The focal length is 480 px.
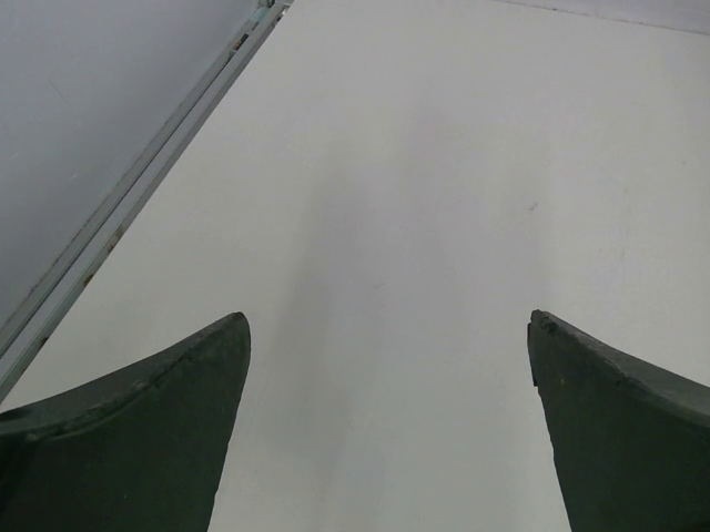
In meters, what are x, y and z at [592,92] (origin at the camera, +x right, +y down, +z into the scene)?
(0.187, -0.136, 0.358)

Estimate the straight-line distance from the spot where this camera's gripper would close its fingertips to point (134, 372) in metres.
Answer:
0.074

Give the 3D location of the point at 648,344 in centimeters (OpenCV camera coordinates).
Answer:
(15.9, 4.2, 24.4)

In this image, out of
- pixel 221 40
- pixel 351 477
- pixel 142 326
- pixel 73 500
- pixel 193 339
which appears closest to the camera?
pixel 73 500

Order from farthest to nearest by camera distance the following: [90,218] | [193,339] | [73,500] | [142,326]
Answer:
1. [90,218]
2. [142,326]
3. [193,339]
4. [73,500]

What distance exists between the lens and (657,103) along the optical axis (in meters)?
0.349

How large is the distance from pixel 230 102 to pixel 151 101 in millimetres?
70

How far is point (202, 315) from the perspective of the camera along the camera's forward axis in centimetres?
26.4

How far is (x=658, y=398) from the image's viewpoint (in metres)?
0.077

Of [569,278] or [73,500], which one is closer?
[73,500]

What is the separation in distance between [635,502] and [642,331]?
193 millimetres

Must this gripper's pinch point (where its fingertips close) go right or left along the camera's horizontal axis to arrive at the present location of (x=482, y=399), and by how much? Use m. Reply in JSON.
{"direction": "right", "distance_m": 0.052}

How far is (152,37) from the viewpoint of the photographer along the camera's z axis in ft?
1.235

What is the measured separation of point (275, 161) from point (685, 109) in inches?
12.25

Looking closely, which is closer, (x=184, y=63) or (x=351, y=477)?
(x=351, y=477)

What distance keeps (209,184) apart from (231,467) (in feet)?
0.587

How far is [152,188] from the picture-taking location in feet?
1.100

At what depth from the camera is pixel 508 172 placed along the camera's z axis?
315mm

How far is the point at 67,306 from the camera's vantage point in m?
0.293

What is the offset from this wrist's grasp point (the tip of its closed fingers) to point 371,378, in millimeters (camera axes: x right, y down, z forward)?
(-2, 38, 90)

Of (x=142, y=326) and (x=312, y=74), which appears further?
(x=312, y=74)

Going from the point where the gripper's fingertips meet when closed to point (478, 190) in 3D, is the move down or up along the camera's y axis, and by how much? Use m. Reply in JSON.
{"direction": "up", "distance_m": 0.068}

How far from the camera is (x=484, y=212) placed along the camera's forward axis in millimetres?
296

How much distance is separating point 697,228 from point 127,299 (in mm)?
343

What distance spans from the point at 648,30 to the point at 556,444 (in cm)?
43.6

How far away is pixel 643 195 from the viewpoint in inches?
11.75

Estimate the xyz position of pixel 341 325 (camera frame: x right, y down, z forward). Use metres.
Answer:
(-0.007, 0.032, 0.257)
